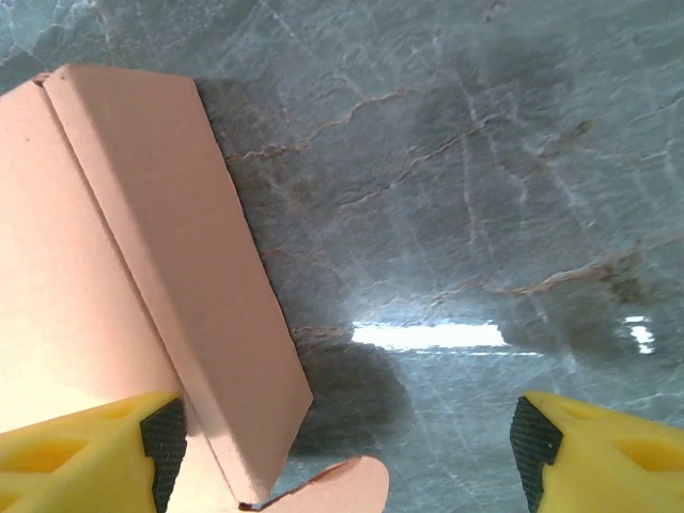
Prompt: Please determine how far apart the surface at (661, 71) and the surface at (223, 212) are. (Unit: centimetres)
Response: 10.1

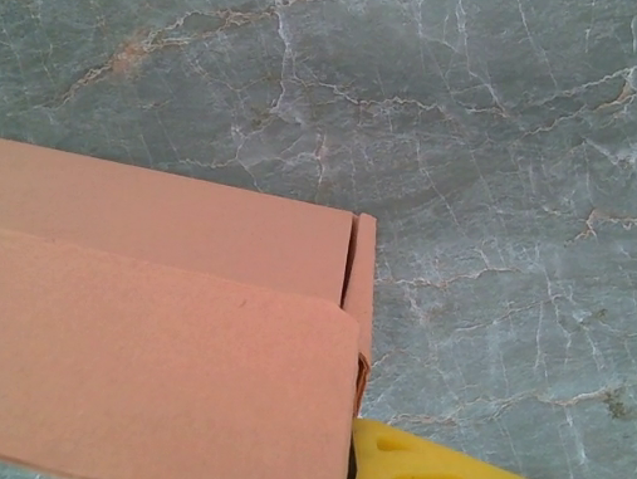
Prompt: Please determine how far apart the surface at (391, 116) and the surface at (261, 89) are. (Unit: centimetres)
Response: 5.2

